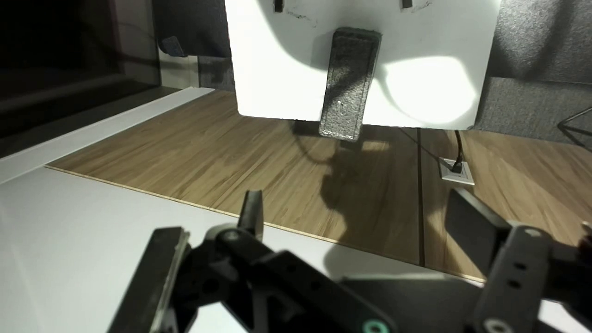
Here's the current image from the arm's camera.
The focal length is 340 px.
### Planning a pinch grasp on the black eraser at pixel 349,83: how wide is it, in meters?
Best guess: 0.050 m.

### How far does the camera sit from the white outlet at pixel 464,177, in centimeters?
The white outlet at pixel 464,177 sits about 92.4 cm away.

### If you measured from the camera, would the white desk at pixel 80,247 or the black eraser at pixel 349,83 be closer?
Closer: the black eraser

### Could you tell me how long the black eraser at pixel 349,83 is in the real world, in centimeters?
Maybe 12.8 cm.

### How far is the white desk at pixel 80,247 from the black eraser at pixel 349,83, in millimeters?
I get 548 mm.

